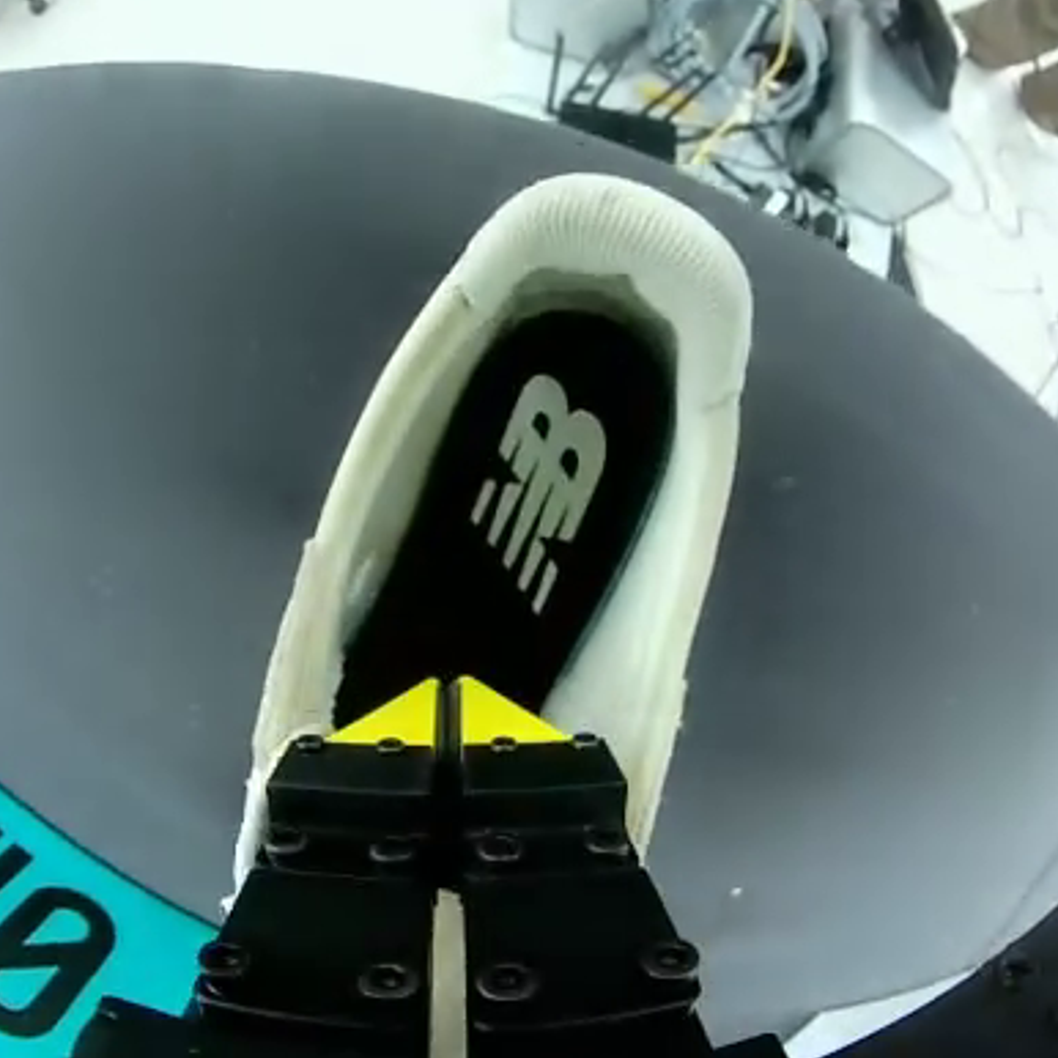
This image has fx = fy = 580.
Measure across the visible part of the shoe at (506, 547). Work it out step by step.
Actual span ≈ 7.8 cm
Opposite edges: (325, 507), (703, 591)
Apparent span = sqrt((703 - 325)^2 + (591 - 507)^2) = 387 px
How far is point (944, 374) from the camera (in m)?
0.18
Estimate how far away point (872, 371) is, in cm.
18.3
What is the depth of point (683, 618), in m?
0.11
